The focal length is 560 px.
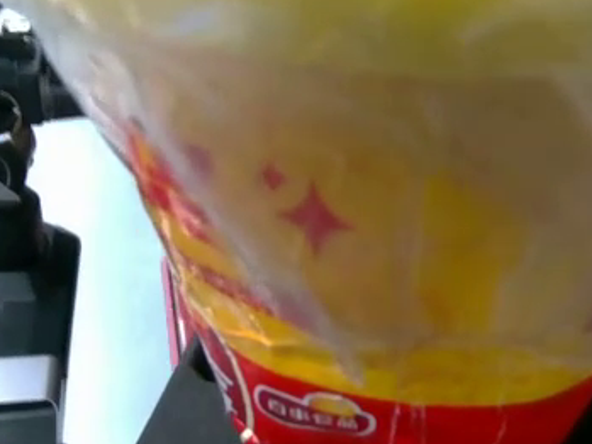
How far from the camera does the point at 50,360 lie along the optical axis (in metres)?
0.506

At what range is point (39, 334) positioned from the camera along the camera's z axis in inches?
20.80

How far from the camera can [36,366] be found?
49.7cm

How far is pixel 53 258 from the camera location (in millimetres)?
610

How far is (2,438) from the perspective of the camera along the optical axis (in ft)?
1.484
